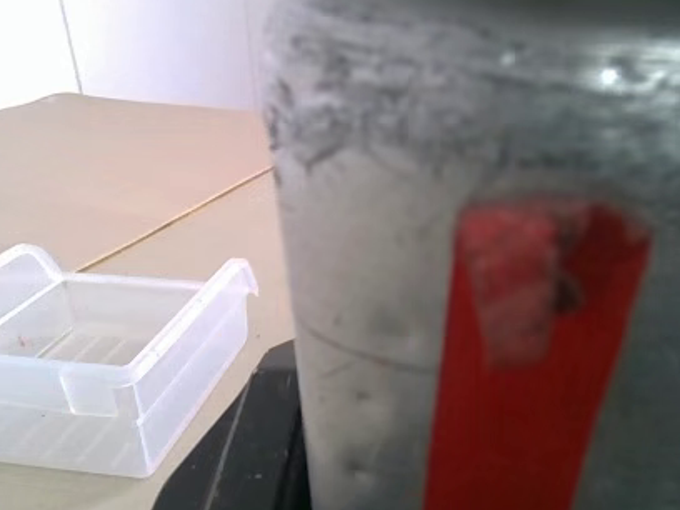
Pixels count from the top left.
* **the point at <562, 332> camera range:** 54 mm
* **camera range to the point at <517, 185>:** 50 mm
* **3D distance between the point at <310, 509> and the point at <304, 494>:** 2 mm
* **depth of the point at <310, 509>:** 63 mm
